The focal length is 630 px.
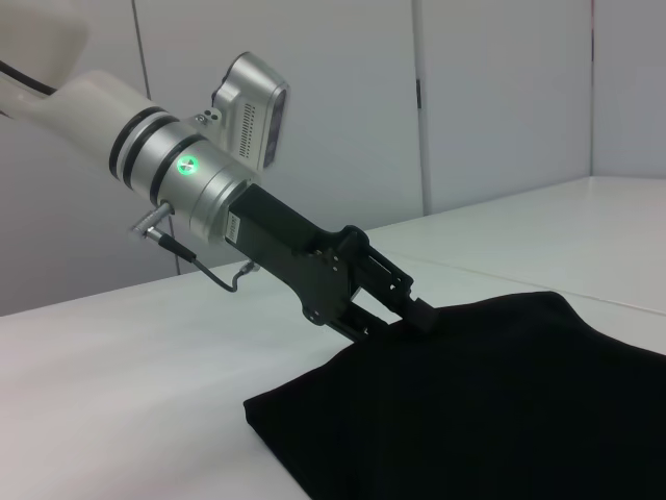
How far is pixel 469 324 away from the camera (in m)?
0.505

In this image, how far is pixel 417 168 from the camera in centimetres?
102.8

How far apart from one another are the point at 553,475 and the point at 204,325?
37.0 centimetres

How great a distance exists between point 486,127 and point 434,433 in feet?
2.648

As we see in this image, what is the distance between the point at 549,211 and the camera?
0.966m

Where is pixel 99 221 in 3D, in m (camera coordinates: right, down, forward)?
(-0.327, -0.041, 0.865)

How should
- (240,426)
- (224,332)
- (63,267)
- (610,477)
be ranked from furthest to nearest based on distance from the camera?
(63,267)
(224,332)
(240,426)
(610,477)

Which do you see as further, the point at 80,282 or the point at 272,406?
the point at 80,282

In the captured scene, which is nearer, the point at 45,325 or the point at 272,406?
the point at 272,406

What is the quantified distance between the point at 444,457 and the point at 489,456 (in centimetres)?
2.3

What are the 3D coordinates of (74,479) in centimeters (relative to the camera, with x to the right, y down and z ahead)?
(-14.8, 12.7, 35.5)

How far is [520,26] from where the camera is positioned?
106.8cm

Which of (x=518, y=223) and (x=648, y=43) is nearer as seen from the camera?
(x=518, y=223)

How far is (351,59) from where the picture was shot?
0.939 meters

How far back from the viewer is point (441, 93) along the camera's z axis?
1.018 m

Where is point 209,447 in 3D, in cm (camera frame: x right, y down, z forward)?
(-7.6, 11.5, 37.4)

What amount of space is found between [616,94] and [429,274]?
0.683 m

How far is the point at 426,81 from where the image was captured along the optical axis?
100.0cm

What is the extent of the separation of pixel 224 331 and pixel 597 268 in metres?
0.386

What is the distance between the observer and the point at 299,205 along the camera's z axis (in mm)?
953

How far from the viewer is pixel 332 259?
39.8 cm

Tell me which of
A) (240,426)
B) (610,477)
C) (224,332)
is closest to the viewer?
(610,477)

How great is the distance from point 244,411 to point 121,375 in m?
0.138
